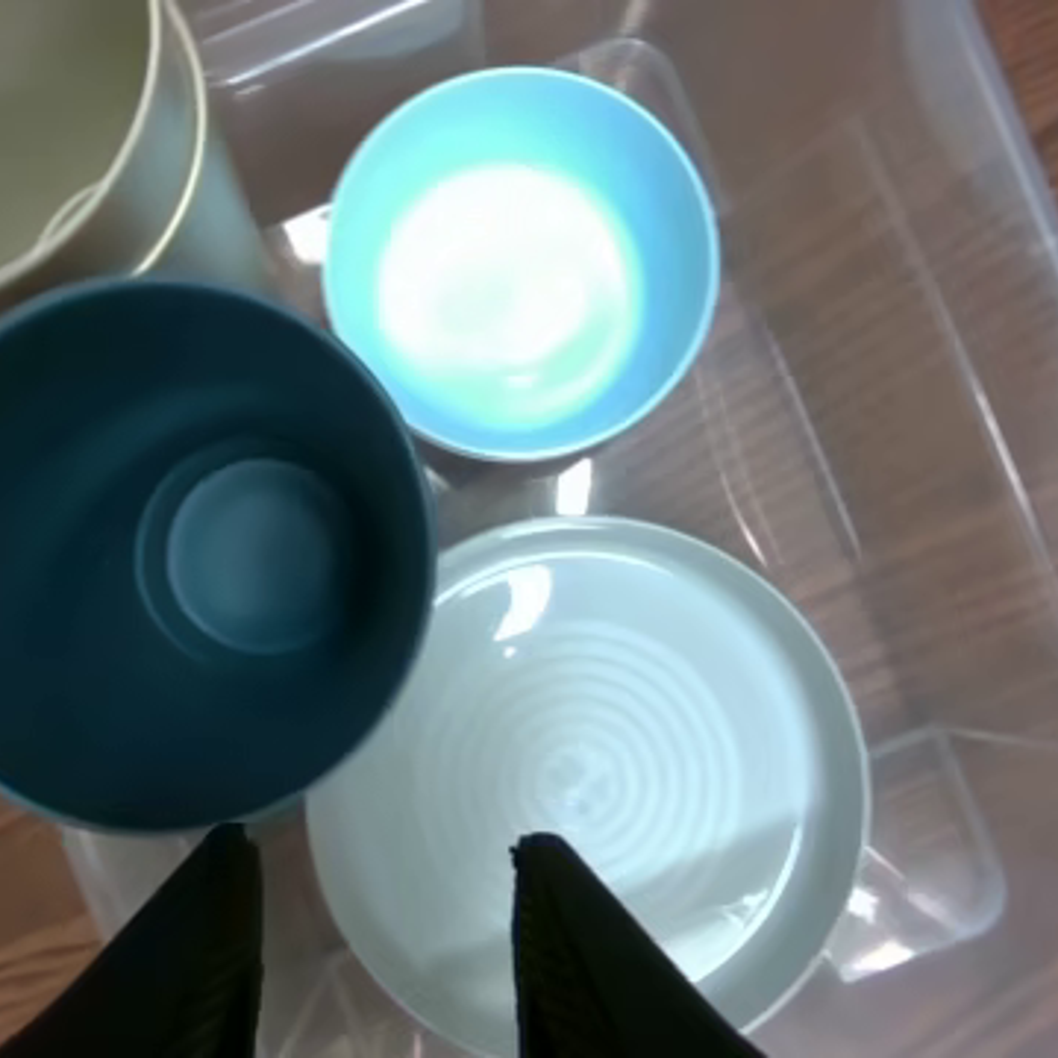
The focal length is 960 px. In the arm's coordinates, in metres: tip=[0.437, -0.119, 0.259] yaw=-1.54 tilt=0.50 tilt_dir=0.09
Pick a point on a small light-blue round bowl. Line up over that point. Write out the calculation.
Small light-blue round bowl: pixel (524, 224)
Spot straight below the gripper: (414, 649)
Error right in the picture: about 0.038 m
Error up in the picture: about 0.146 m
Picture right, in the arm's axes = (cos(yaw), sin(yaw)) = (cos(-1.54), sin(-1.54)) = (0.031, -1.000)
Picture up, in the arm's axes = (-sin(yaw), cos(yaw)) = (1.000, 0.031)
Move = error right * picture right + error up * picture up = 0.038 * (0.031, -1.000) + 0.146 * (1.000, 0.031) = (0.147, -0.033) m
Target = tip + move = (0.437, -0.119) + (0.147, -0.033) = (0.584, -0.152) m
Length of the move = sqrt(0.147^2 + (-0.033)^2) = 0.151 m
Lined up before moving (within 0.02 m)? 0.151 >= 0.02, so no
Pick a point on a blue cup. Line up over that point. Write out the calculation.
Blue cup: pixel (48, 586)
Spot straight below the gripper: (414, 649)
Error right in the picture: about -0.079 m
Error up in the picture: about 0.025 m
Picture right, in the arm's axes = (cos(yaw), sin(yaw)) = (cos(-1.54), sin(-1.54)) = (0.031, -1.000)
Picture up, in the arm's axes = (-sin(yaw), cos(yaw)) = (1.000, 0.031)
Move = error right * picture right + error up * picture up = -0.079 * (0.031, -1.000) + 0.025 * (1.000, 0.031) = (0.023, 0.080) m
Target = tip + move = (0.437, -0.119) + (0.023, 0.080) = (0.460, -0.039) m
Length of the move = sqrt(0.023^2 + 0.080^2) = 0.083 m
Lined up before moving (within 0.02 m)? 0.083 >= 0.02, so no
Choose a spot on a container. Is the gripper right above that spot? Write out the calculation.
Container: pixel (897, 442)
Spot straight below the gripper: (414, 649)
Error right in the picture: about 0.164 m
Error up in the picture: about 0.073 m
Picture right, in the arm's axes = (cos(yaw), sin(yaw)) = (cos(-1.54), sin(-1.54)) = (0.031, -1.000)
Picture up, in the arm's axes = (-sin(yaw), cos(yaw)) = (1.000, 0.031)
Move = error right * picture right + error up * picture up = 0.164 * (0.031, -1.000) + 0.073 * (1.000, 0.031) = (0.078, -0.162) m
Target = tip + move = (0.437, -0.119) + (0.078, -0.162) = (0.515, -0.281) m
Length of the move = sqrt(0.078^2 + (-0.162)^2) = 0.180 m
Lined up (within 0.02 m)? 0.180 >= 0.02, so no
